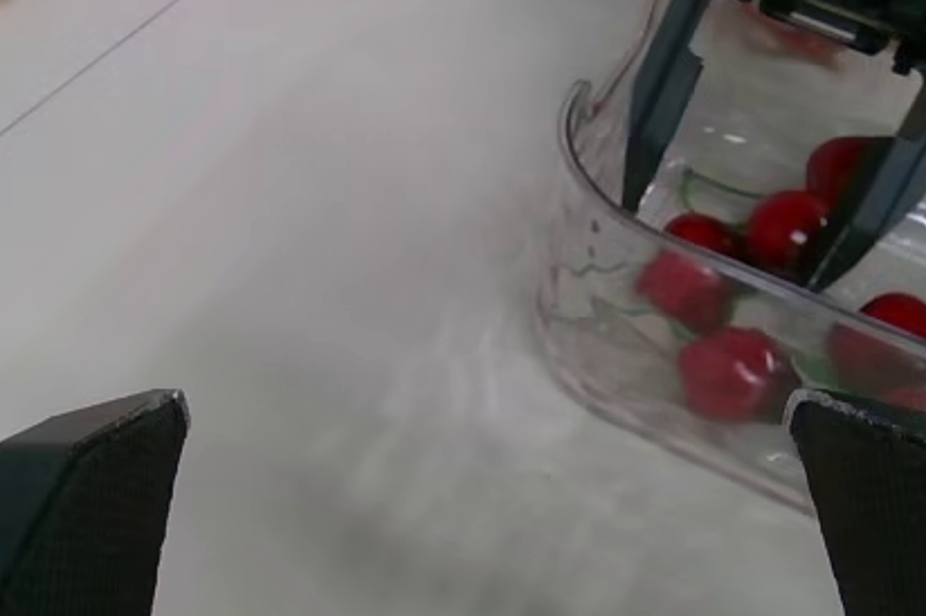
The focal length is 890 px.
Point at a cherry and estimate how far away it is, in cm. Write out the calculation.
Pixel: (738, 376)
Opposite edges: (682, 375), (796, 375)
Apparent span = 796 - 682 = 114 px
Real span: about 2.8 cm
Distance = focal length * real span / apparent span = 890 * 2.8 / 114 = 21.9 cm
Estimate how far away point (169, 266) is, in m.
0.273
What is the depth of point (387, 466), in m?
0.232
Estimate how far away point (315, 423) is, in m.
0.240
